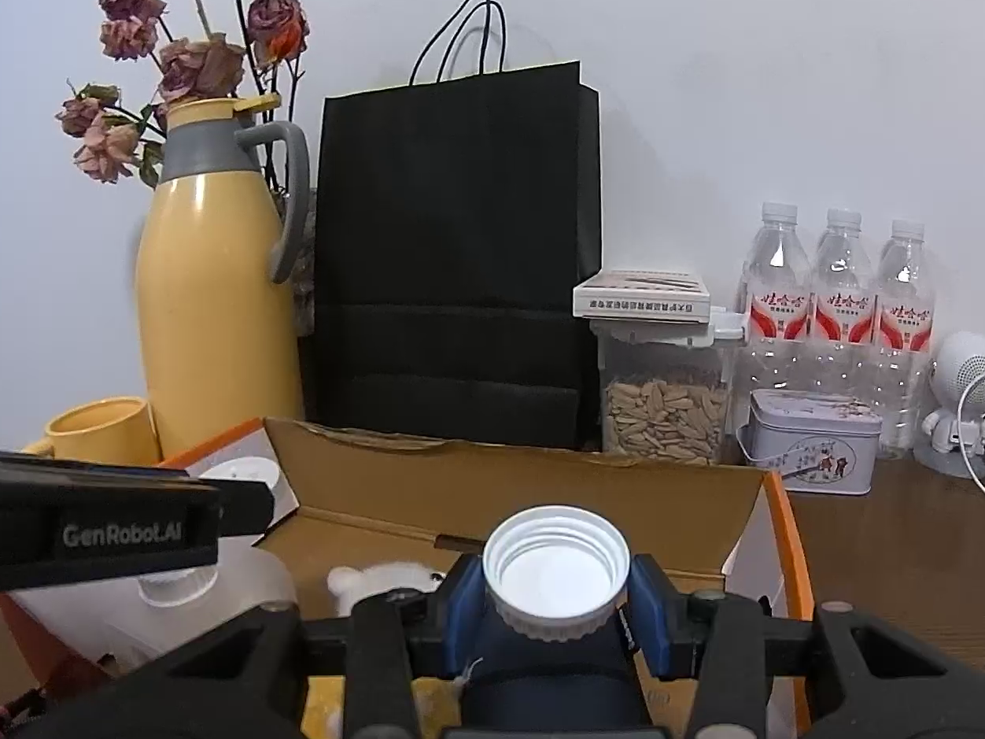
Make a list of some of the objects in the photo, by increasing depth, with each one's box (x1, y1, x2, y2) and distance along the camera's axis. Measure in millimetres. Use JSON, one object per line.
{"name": "white plush toy", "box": [327, 562, 445, 616], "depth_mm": 227}
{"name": "yellow mug", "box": [24, 397, 161, 466], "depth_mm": 346}
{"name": "yellow thermos jug", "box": [136, 94, 309, 457], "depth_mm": 367}
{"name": "dried rose", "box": [159, 33, 245, 103], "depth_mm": 369}
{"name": "dried rose", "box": [74, 113, 138, 183], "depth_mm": 384}
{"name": "clear plastic food container", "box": [591, 308, 744, 464], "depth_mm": 443}
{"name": "clear water bottle", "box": [875, 220, 935, 458], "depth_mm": 454}
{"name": "black paper bag", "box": [312, 62, 601, 448], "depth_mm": 457}
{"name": "clear water bottle", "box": [807, 209, 876, 402], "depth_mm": 463}
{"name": "clear water bottle", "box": [728, 203, 810, 432], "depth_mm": 474}

